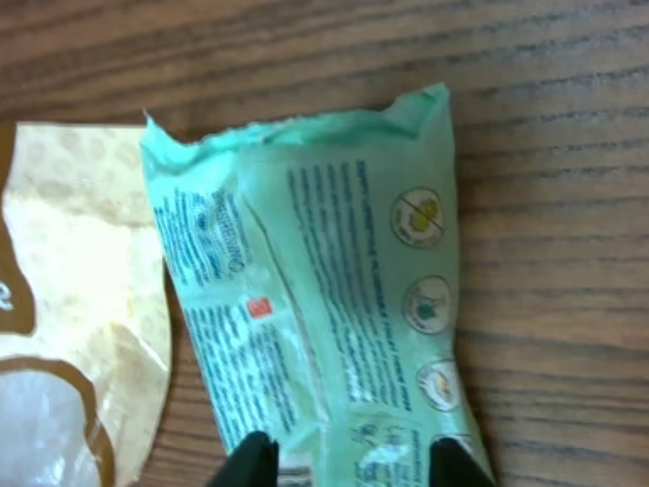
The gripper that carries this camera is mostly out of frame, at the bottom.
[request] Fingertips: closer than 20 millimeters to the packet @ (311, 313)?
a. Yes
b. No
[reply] b
